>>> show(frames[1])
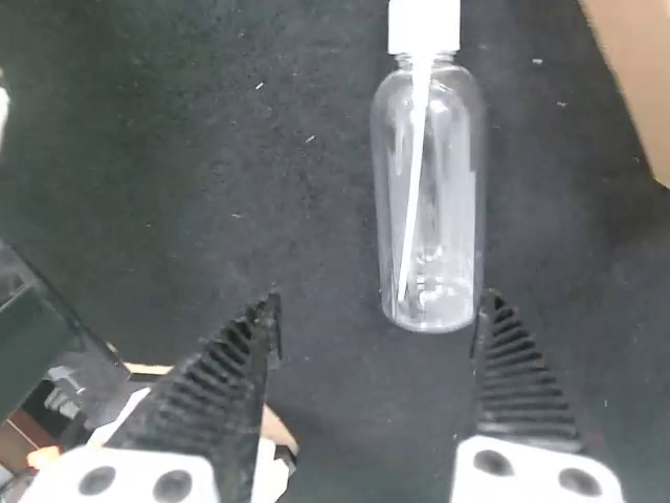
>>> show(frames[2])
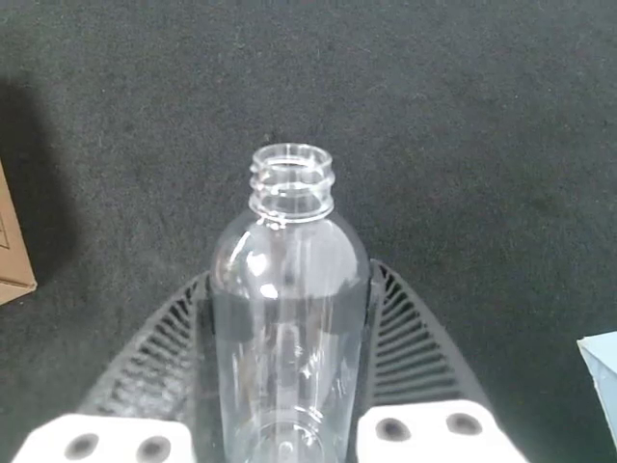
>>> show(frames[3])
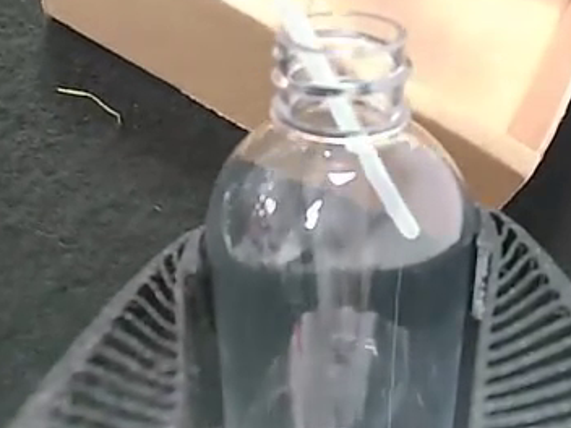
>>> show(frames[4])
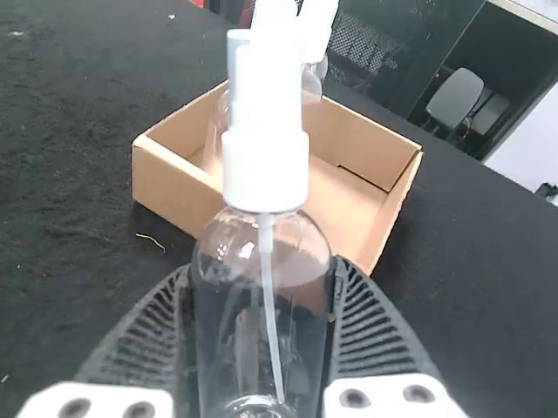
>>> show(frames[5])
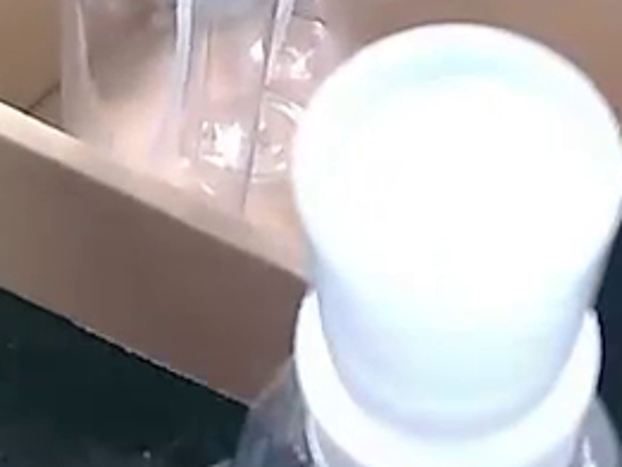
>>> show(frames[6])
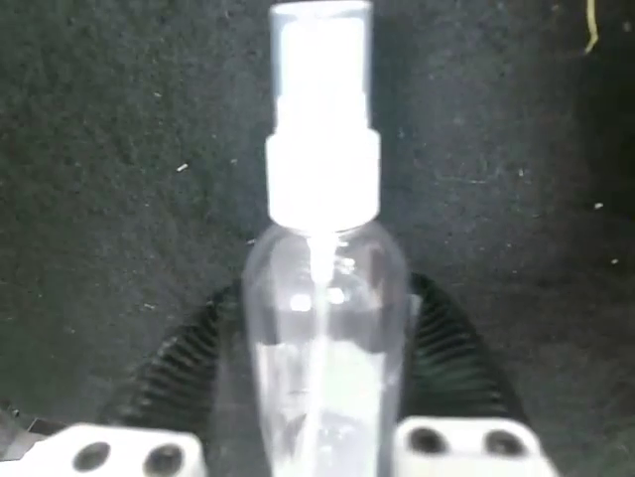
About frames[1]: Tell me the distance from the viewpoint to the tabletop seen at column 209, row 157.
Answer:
roughly 20.3 centimeters
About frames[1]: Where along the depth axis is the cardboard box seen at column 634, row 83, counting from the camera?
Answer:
roughly 17.4 centimeters
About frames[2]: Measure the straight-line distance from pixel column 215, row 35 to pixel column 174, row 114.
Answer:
roughly 5.8 centimeters
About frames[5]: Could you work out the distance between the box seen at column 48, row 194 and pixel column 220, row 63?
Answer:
roughly 4.4 centimeters
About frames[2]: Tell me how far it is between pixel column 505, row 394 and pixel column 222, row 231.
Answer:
roughly 15.7 centimeters
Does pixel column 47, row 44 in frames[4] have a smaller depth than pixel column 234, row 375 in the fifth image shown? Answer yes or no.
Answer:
no
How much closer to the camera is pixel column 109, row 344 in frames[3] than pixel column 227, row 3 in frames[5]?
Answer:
11.7 centimeters
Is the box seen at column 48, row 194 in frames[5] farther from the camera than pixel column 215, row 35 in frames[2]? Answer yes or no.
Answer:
no
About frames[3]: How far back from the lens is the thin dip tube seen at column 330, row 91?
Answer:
roughly 10.3 centimeters
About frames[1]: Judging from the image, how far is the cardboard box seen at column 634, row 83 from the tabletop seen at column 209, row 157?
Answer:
roughly 16.7 centimeters
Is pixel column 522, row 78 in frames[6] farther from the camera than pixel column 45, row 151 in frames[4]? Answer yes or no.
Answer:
no
